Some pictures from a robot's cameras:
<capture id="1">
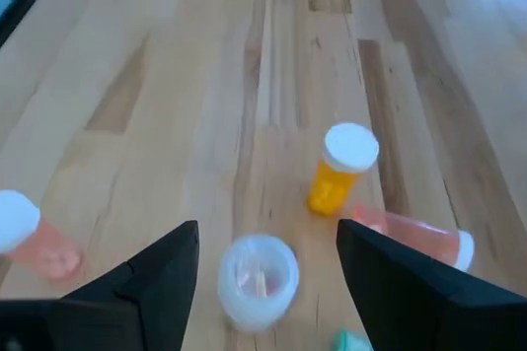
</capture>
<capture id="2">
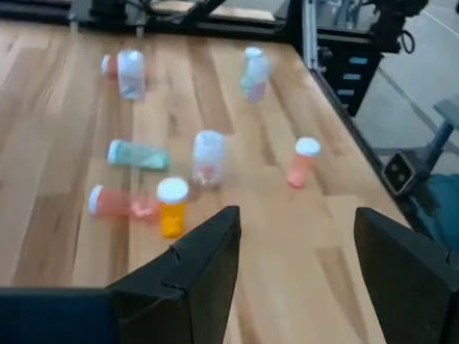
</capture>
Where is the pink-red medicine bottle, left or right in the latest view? right
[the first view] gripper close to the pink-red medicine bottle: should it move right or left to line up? left
